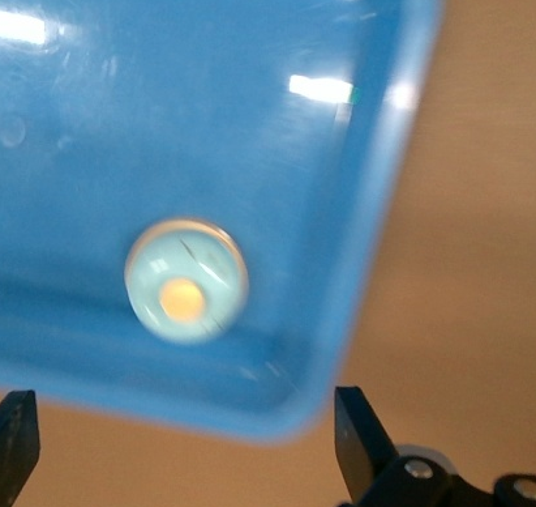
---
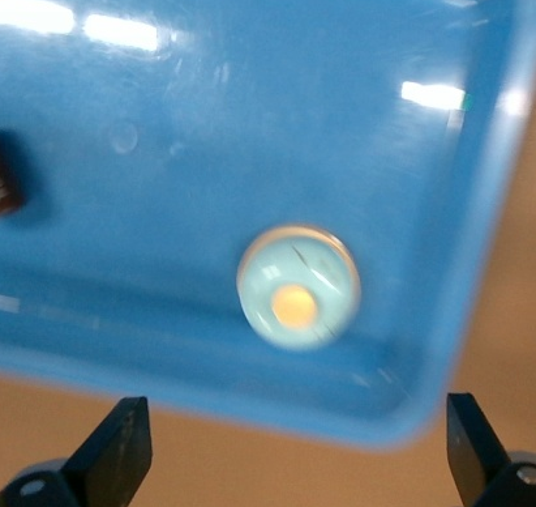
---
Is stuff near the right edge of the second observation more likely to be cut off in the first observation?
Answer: No.
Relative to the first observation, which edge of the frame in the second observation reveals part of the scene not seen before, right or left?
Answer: Left.
